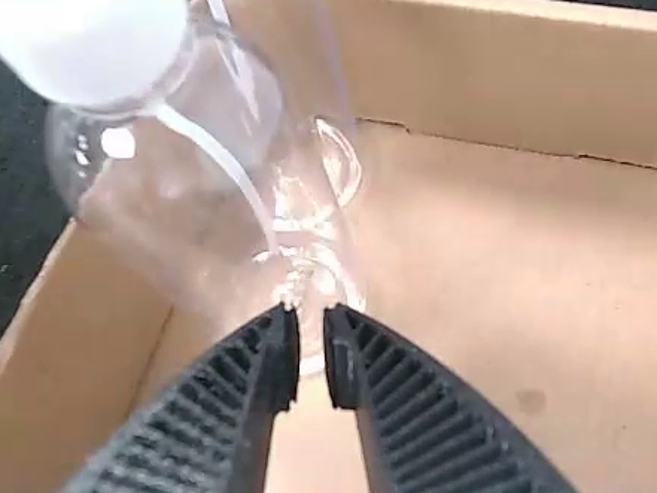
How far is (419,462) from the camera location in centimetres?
9.2

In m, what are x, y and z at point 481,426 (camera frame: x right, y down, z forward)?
(0.022, 0.026, 0.097)

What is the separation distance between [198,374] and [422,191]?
4.25 inches

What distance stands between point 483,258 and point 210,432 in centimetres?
10.8

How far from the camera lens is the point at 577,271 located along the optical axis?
0.179 metres

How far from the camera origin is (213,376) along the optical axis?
0.108 meters

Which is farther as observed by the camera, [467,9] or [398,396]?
[467,9]

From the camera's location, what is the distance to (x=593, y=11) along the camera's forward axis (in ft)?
0.497

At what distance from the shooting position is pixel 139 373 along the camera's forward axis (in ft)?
0.621

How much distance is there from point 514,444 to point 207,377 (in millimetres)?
48

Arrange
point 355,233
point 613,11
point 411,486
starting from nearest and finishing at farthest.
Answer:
point 411,486 → point 613,11 → point 355,233

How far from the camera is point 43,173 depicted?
0.230 meters

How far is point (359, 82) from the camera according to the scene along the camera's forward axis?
0.641 feet

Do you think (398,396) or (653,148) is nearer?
(398,396)

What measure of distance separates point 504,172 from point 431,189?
0.072 feet

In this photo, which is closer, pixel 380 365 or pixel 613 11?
pixel 380 365

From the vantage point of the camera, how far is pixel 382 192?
20.1cm

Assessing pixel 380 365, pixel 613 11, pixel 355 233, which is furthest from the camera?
pixel 355 233

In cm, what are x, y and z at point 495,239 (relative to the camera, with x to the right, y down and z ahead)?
(4.7, -0.2, 18.8)

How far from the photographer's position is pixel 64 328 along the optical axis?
0.159 m

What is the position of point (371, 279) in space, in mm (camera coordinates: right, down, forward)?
(12, 9, 190)

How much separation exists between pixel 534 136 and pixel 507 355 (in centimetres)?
6.3
